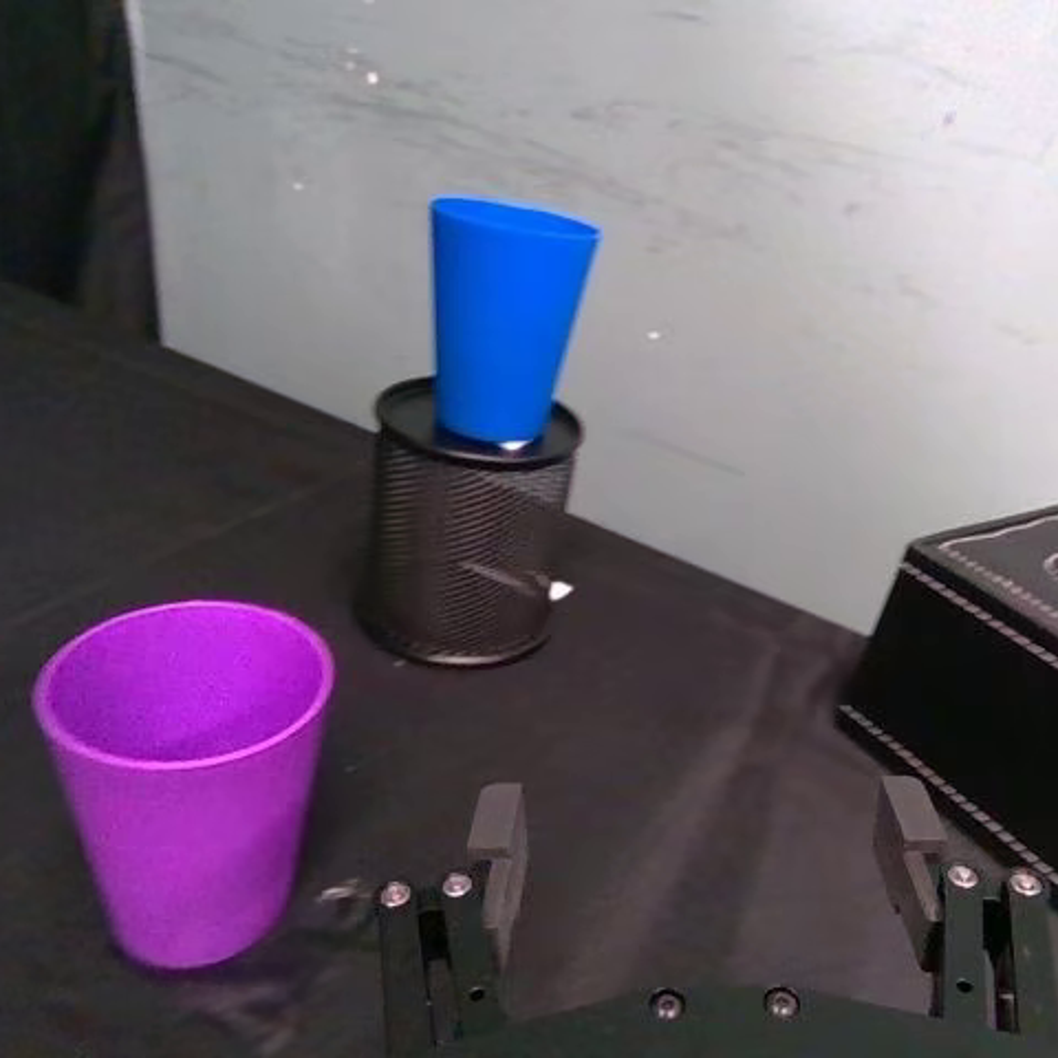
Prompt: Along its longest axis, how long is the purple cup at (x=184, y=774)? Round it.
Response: The actual length of the purple cup at (x=184, y=774) is close to 4 inches.

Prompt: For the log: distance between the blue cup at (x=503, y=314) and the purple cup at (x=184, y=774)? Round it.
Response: Going straight from the blue cup at (x=503, y=314) to the purple cup at (x=184, y=774) covers 7 inches.

